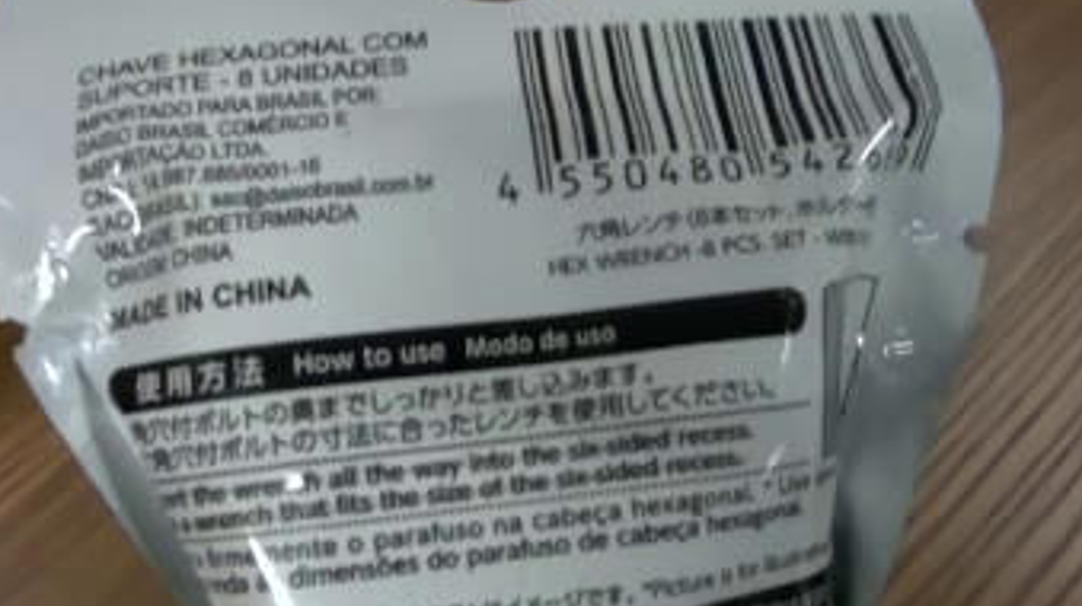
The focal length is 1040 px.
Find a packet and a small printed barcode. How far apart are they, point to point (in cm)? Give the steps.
Packet: at (486, 279), depth ≈ 6.8 cm
Small printed barcode: at (751, 87), depth ≈ 7.4 cm
Offset in the image plane ≈ 2.3 cm
Depth offset = 7.4 - 6.8 = 0.6 cm
Total distance = sqrt(offset in the image plane^2 + depth offset^2) = sqrt(2.3^2 + 0.6^2) = 2.4 cm
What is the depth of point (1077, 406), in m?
0.273
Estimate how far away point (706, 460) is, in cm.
7.0
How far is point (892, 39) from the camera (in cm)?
7.7
